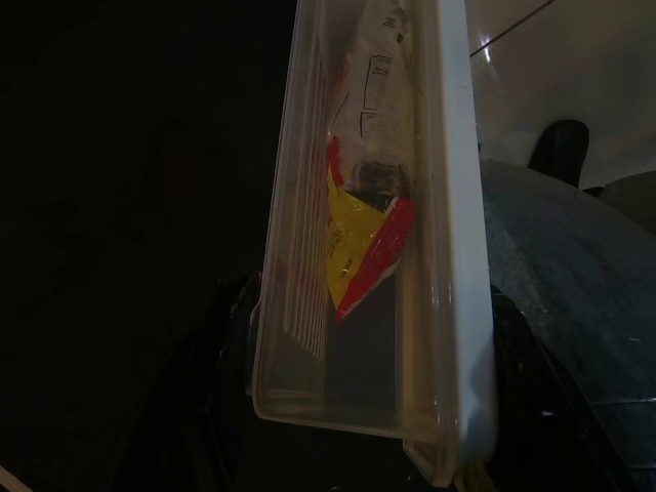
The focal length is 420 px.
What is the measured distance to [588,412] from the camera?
0.07 metres

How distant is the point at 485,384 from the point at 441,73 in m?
0.08

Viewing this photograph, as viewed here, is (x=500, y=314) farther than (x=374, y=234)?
No

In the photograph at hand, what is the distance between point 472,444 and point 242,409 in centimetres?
5.0

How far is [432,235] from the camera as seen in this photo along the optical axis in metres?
0.10

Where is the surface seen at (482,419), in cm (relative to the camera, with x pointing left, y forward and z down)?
(-2.7, 7.6, 3.2)

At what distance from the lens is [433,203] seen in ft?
0.33

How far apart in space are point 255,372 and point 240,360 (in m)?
0.01

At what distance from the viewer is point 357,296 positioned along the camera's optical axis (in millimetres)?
124

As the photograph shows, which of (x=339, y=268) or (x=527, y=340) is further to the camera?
(x=339, y=268)

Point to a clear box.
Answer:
(359, 402)

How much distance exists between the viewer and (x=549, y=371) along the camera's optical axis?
0.07m

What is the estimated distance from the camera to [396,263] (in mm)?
129

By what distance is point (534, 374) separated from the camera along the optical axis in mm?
73

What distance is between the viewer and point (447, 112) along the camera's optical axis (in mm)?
106

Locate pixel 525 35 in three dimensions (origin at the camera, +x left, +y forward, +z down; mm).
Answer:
(-277, 605, -310)

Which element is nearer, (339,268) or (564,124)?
(339,268)
